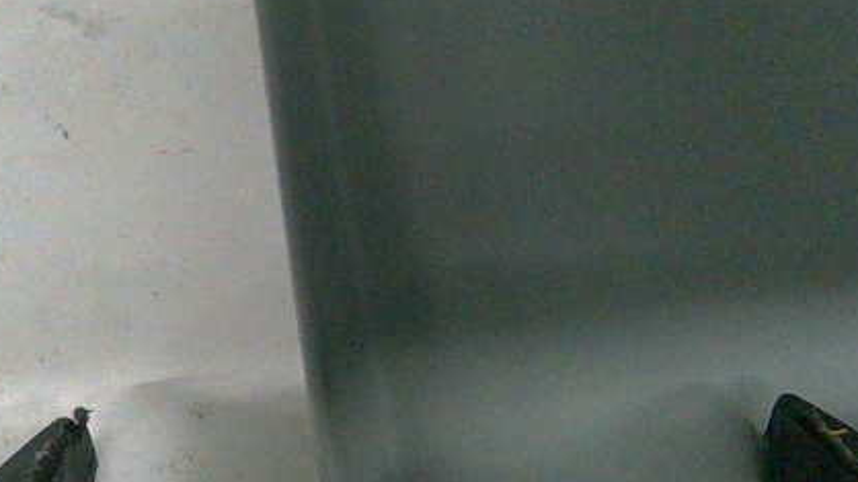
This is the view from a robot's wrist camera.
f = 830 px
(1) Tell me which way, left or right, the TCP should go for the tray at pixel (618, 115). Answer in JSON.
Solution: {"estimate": "right"}
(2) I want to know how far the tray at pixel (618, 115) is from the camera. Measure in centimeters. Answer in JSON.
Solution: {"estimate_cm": 12.5}
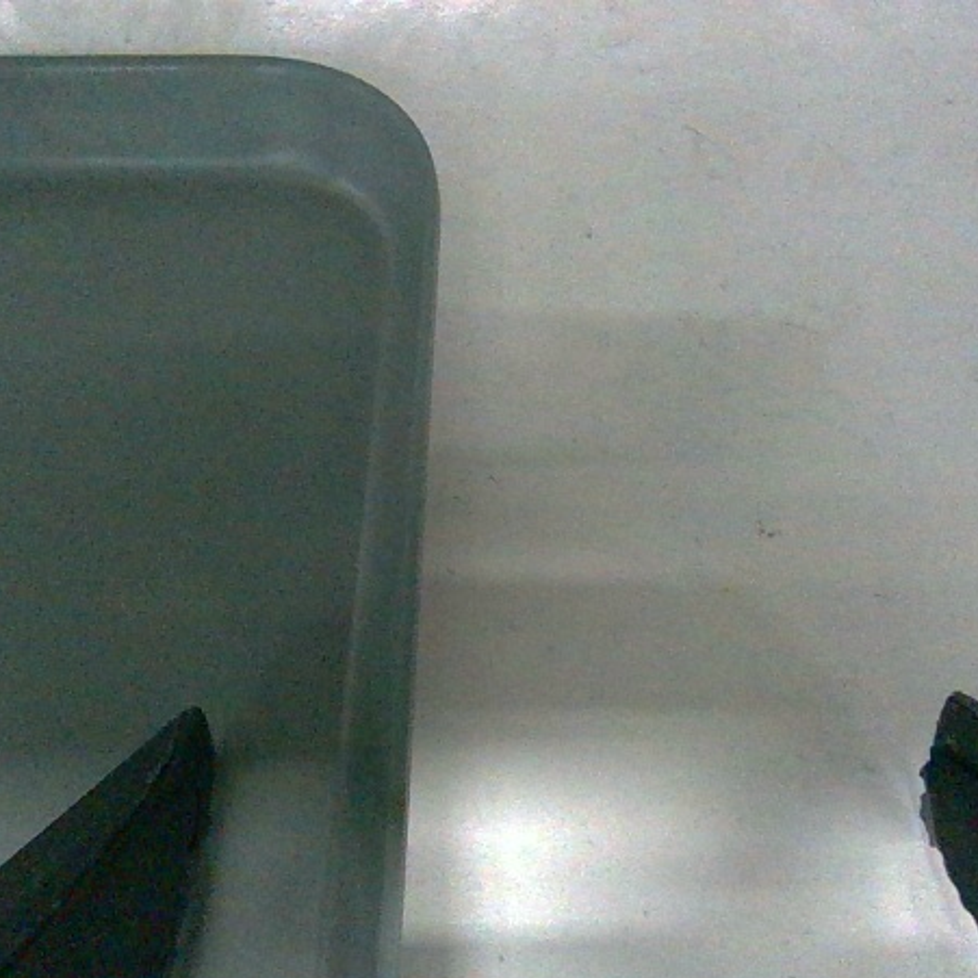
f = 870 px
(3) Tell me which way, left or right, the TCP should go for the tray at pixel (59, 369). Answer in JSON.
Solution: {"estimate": "left"}
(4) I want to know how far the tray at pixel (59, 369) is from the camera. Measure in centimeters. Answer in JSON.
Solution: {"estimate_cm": 12.9}
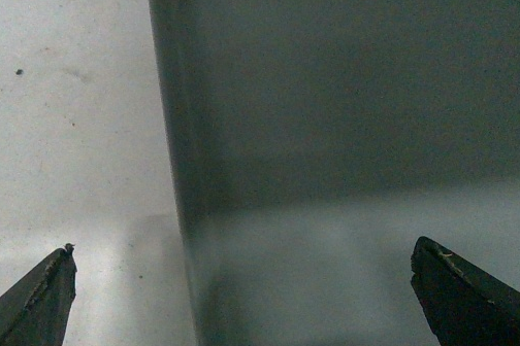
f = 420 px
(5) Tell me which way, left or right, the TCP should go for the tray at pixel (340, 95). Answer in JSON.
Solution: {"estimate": "right"}
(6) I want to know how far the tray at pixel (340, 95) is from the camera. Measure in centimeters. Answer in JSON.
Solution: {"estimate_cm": 15.3}
